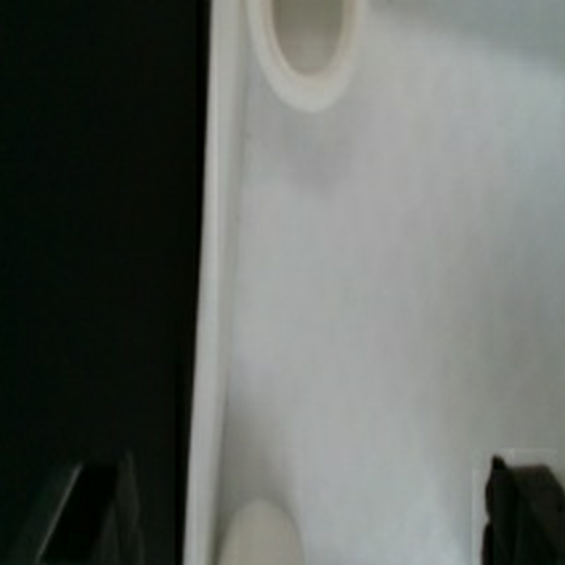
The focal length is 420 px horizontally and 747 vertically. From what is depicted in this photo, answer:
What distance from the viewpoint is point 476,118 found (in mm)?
138

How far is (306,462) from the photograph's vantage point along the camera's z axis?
15.9 centimetres

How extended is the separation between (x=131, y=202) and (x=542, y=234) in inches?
5.63

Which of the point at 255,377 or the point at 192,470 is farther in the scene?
the point at 255,377

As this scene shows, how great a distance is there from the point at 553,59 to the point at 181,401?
144 mm

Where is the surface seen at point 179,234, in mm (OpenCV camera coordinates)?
(-38, -10, 152)

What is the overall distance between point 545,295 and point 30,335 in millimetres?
188

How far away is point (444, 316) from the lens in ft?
0.482

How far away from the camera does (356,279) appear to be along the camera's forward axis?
14.8cm

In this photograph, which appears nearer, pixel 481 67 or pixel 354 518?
pixel 481 67

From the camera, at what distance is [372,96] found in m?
0.139

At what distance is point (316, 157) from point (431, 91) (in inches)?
1.54

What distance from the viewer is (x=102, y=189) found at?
0.502 feet

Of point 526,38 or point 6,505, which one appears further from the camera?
point 6,505

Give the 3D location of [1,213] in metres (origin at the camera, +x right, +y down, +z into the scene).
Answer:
(-0.105, -0.015, 0.157)

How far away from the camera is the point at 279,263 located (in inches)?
5.88

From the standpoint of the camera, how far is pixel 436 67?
13.7cm

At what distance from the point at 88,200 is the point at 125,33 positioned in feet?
0.121

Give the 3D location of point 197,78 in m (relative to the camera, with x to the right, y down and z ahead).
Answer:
(-0.029, -0.040, 0.145)

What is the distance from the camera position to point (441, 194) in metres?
0.142
